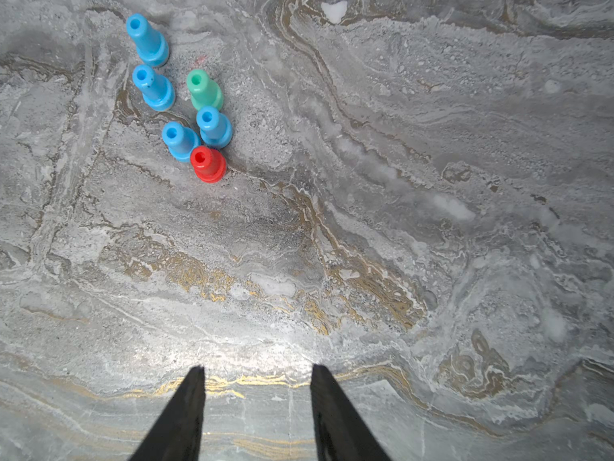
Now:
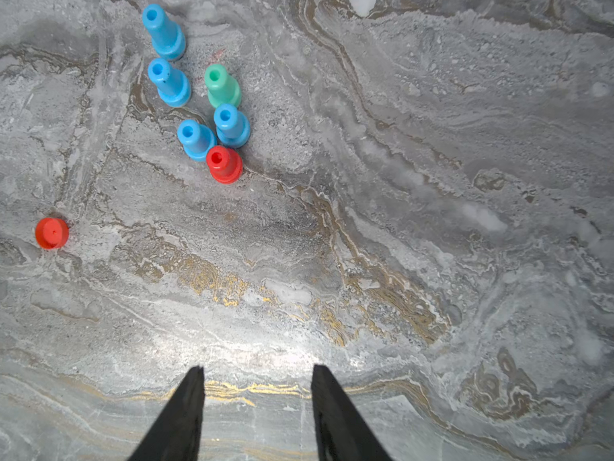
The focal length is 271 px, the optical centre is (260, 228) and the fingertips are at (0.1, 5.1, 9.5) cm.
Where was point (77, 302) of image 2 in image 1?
[67, 304]
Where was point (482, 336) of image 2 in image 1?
[456, 319]
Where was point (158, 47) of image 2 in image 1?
[142, 54]
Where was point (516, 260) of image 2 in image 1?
[485, 246]
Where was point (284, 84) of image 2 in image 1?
[264, 87]
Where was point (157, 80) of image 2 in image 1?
[141, 85]
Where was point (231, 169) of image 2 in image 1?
[214, 169]
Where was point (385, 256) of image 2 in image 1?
[364, 247]
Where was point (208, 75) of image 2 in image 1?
[190, 79]
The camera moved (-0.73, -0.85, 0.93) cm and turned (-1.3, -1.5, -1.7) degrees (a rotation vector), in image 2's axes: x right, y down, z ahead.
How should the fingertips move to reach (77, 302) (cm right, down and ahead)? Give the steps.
Same point in image 1: (67, 304)
Lens distortion: small, but non-square pixels can throw off triangulation
Depth ~ 23.9 cm
Right of the camera ~ -16.1 cm
Down from the camera ~ 6.1 cm
Offset = (right, down, depth) - fingertips = (-16.1, 6.1, 23.9) - (0.1, 5.1, 9.5) = (-16.2, 1.0, 14.4) cm
Between the fingers? no
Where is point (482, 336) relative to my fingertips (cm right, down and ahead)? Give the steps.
Same point in image 1: (456, 319)
Lens distortion: small
Without the rotation = (456, 319) rotated by (1.3, 1.5, 1.7) degrees = (463, 320)
Shift in x = 463 - 482 = -19 px
Pixels from centre = 463 - 260 = 203 px
Depth = (focal length * move right - pixels from centre * move ahead) / shift = (271 * (-0.73) - 203 * 0.93) / (-19) = (-197.83 - 188.79) / (-19) = -386.62 / (-19) = 20.3 cm
Right of the camera ~ 16.7 cm
Down from the camera ~ 7.6 cm
Offset = (right, down, depth) - fingertips = (16.7, 7.6, 20.3) - (0.1, 5.1, 9.5) = (16.6, 2.5, 10.8) cm
Between the fingers? no
